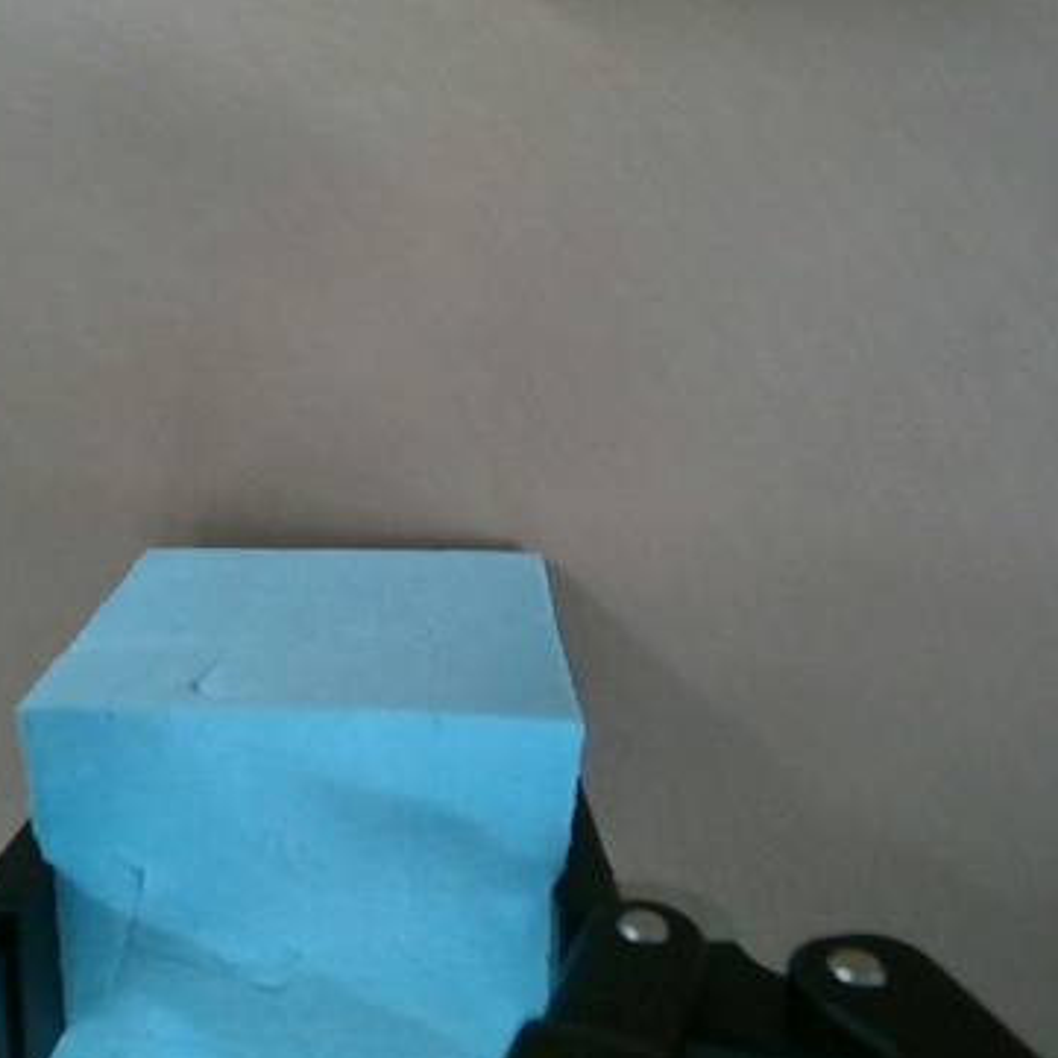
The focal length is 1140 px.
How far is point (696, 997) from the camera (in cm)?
10.4
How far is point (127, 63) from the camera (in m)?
0.172
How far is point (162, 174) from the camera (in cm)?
17.4
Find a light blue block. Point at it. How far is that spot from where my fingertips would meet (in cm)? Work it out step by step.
Where the fingertips would meet: at (319, 861), depth: about 16.4 cm
Light blue block: at (306, 757), depth: about 11.9 cm
Ahead = object depth - fingertip depth = 11.9 - 16.4 = -4.5 cm
Right of the fingertips: about 0.2 cm
Down from the fingertips: about -2.8 cm
Total distance = sqrt(ahead^2 + right^2 + down^2) = sqrt((-4.5)^2 + 0.2^2 + (-2.8)^2) = 5.3 cm
